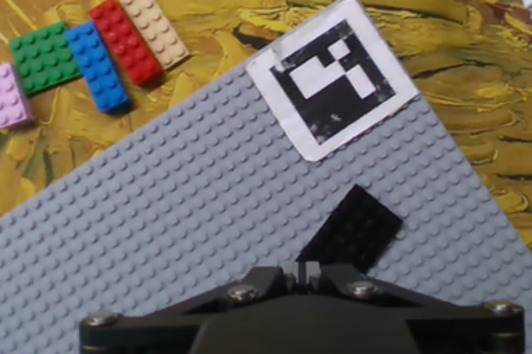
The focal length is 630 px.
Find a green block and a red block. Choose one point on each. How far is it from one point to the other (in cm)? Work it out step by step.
Green block: at (46, 64), depth ≈ 34.0 cm
Red block: at (122, 39), depth ≈ 33.4 cm
Offset in the image plane ≈ 4.4 cm
Depth offset = 34.0 - 33.4 = 0.6 cm
Distance = √(offset in the image plane² + depth offset²) = √(4.4² + 0.6²) = 4.4 cm
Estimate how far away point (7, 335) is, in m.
0.32
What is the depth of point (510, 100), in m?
0.34
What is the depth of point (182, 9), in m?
0.34
